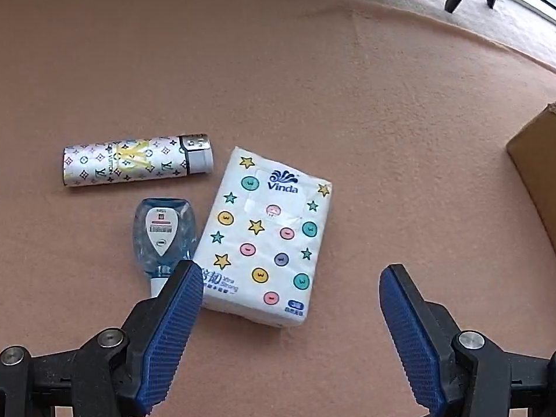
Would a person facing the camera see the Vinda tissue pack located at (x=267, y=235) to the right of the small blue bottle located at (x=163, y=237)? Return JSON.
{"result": "no"}

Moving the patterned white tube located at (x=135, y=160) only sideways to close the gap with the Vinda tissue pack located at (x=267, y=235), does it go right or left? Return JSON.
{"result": "right"}

